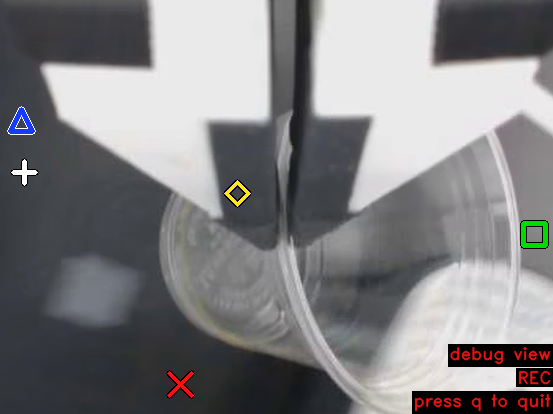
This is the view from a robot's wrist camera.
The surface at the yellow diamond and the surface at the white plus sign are 15.1 cm apart.
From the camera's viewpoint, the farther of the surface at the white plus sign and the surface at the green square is the surface at the green square.
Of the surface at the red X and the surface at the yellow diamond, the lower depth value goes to the surface at the yellow diamond.
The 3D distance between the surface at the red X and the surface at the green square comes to 21.8 cm.
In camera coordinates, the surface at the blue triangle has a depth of 22.4 cm.
